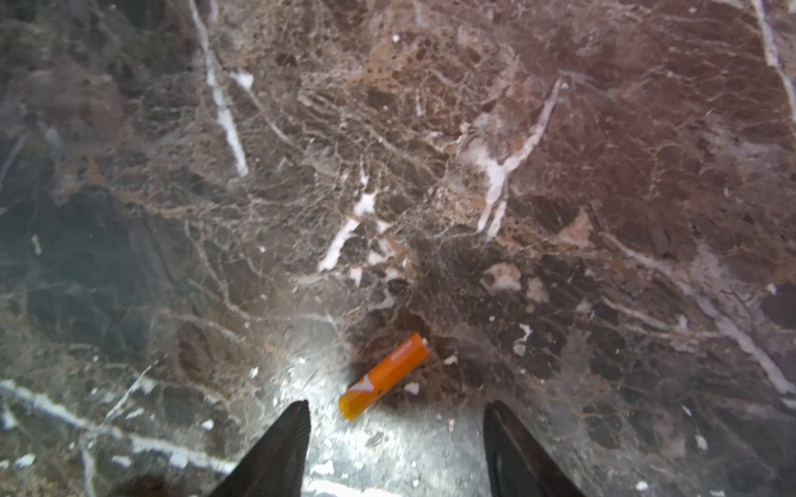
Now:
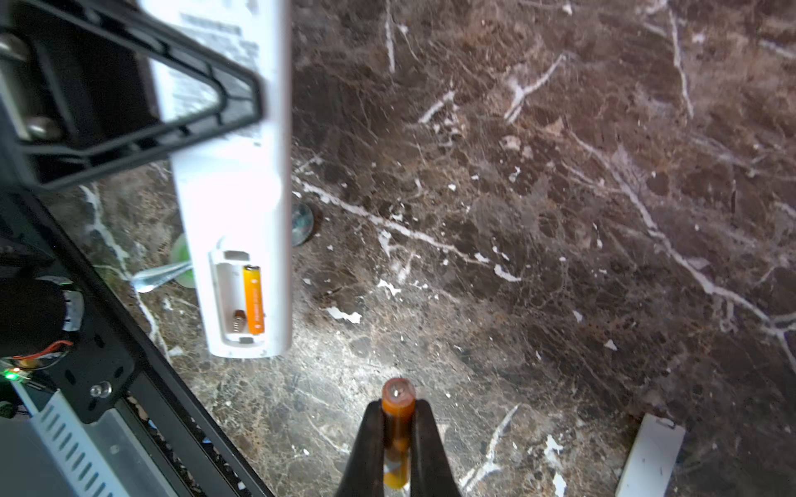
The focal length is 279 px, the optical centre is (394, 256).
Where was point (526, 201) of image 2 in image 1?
[555, 388]
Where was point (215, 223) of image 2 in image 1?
out of view
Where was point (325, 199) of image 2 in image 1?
[179, 460]
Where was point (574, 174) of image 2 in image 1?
[631, 318]
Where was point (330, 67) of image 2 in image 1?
[120, 186]
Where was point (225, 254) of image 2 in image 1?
out of view
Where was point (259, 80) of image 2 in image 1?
out of view
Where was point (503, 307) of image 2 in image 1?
out of view
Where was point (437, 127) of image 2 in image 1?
[357, 272]
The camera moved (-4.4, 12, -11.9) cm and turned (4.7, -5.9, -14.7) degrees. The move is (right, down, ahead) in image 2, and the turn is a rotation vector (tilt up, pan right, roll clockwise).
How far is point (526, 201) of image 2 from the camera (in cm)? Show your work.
Same point in image 1: (555, 388)
Lens distortion: small, but non-square pixels can throw off triangulation
Depth ≈ 22.4 cm
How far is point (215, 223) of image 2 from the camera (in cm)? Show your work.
Same point in image 1: out of view, so can't triangulate
Depth ≈ 13.2 cm
